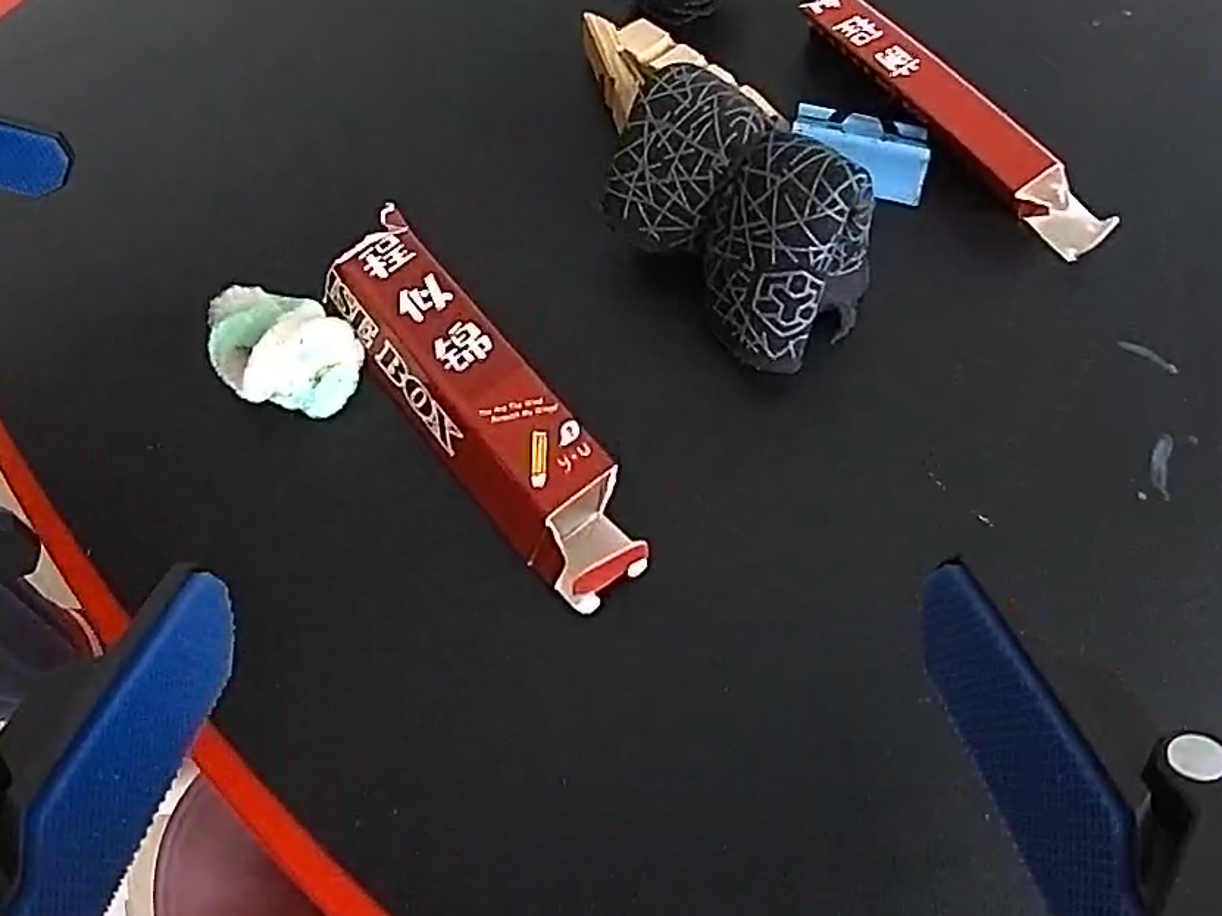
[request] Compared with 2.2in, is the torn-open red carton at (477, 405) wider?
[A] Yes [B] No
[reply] [B] No
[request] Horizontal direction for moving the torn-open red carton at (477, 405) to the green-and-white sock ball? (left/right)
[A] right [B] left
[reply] [B] left
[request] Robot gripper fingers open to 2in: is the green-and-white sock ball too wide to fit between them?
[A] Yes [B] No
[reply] [B] No
